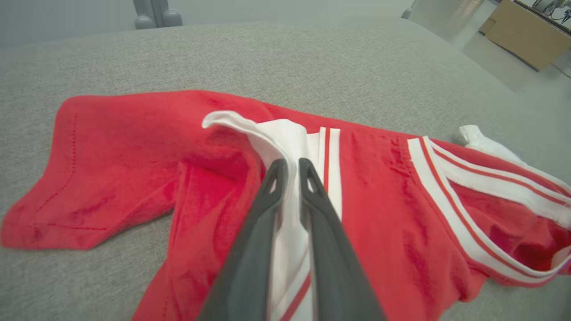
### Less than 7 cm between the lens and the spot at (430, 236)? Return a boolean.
false

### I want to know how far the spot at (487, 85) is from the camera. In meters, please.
0.347 m

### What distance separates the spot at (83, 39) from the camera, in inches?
8.7 in

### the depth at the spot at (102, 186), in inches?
4.8 in

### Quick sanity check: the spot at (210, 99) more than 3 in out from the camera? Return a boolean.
true

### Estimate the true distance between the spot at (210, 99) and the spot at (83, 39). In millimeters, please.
196 mm

